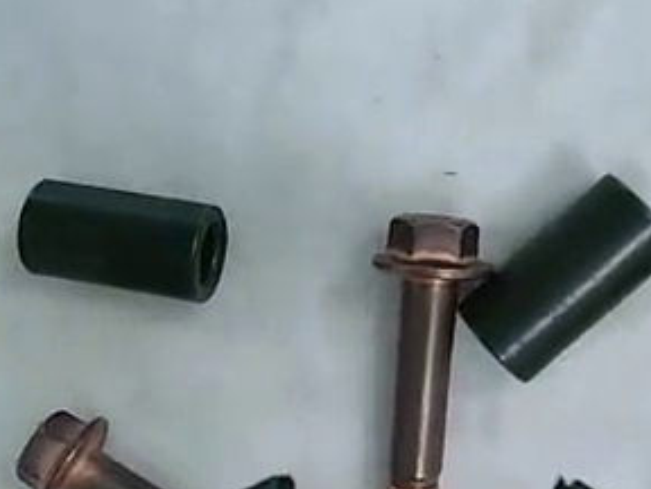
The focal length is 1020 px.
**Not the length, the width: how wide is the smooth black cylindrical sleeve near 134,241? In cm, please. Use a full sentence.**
The smooth black cylindrical sleeve near 134,241 is roughly 1.6 cm across.

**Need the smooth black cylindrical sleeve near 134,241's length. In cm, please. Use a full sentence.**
The length of the smooth black cylindrical sleeve near 134,241 is about 3.7 cm.

